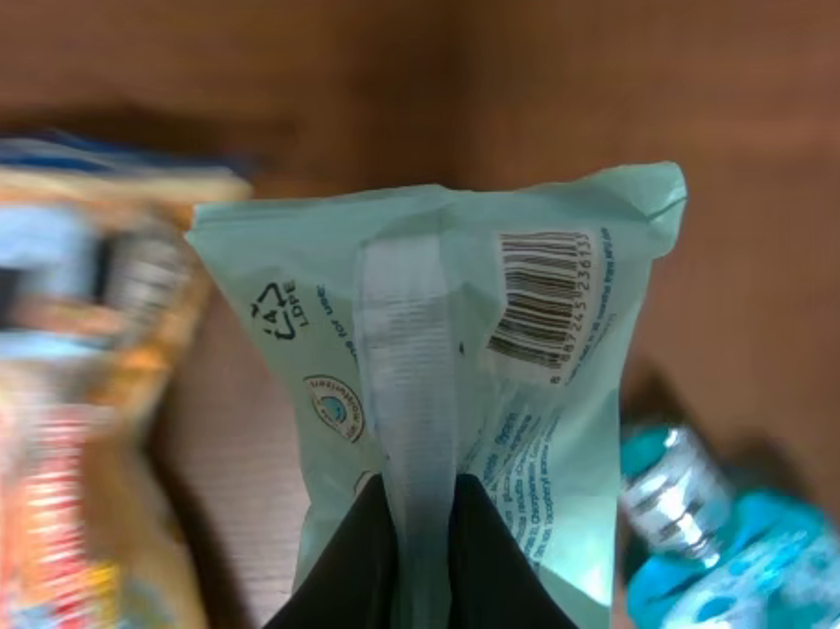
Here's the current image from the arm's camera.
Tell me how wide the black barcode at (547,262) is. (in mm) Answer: 12 mm
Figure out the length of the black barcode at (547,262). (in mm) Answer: 21 mm
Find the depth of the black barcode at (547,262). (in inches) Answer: 3.8 in
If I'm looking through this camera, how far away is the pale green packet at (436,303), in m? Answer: 0.091 m
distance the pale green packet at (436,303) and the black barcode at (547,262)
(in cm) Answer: 2.0 cm
